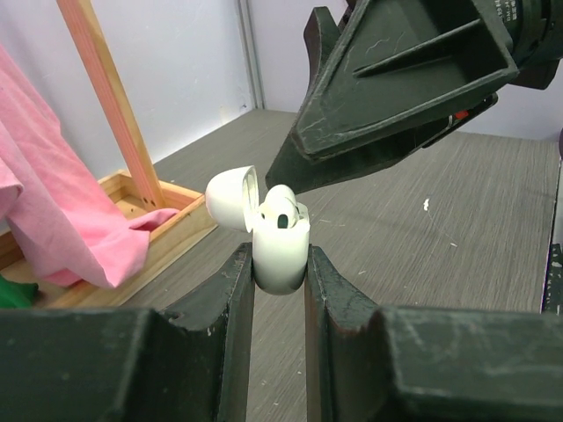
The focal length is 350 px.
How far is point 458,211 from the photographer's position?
48.0 centimetres

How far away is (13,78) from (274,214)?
454mm

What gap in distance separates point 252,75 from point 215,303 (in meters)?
0.96

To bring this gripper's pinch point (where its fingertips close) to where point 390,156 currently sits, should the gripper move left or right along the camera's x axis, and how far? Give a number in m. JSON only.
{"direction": "right", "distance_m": 0.058}

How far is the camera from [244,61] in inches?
36.61

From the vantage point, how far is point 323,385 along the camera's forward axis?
0.08 m

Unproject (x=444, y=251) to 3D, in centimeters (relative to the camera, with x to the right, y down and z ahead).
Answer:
(19.9, 4.7, 41.9)

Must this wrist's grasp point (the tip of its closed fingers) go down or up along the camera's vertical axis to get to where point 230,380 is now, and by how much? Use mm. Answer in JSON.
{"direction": "down", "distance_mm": 21}

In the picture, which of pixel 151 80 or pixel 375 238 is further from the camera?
pixel 151 80

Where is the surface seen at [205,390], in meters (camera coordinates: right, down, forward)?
(-0.014, 0.032, 0.062)

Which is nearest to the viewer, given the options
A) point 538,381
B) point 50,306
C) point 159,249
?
point 538,381

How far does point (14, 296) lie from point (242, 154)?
19.11 inches

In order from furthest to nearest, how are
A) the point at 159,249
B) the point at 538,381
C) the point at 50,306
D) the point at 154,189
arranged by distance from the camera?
1. the point at 154,189
2. the point at 159,249
3. the point at 50,306
4. the point at 538,381

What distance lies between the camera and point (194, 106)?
83.4cm

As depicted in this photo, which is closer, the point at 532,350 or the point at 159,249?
the point at 532,350

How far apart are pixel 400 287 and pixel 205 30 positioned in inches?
28.96

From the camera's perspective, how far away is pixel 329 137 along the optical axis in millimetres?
114

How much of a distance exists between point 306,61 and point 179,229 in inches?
23.66

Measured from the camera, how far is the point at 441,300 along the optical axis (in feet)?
1.19

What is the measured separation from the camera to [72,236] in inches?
11.49

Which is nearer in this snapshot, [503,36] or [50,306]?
[503,36]

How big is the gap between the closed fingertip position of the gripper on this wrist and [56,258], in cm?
23.4

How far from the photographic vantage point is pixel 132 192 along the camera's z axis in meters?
0.60

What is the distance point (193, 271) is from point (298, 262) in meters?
0.35

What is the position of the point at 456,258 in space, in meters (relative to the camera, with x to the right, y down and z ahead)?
(0.207, 0.053, 0.409)

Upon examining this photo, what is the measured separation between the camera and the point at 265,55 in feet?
3.00

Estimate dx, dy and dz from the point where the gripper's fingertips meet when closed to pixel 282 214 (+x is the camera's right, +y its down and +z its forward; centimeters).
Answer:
(0.3, -1.6, -3.1)
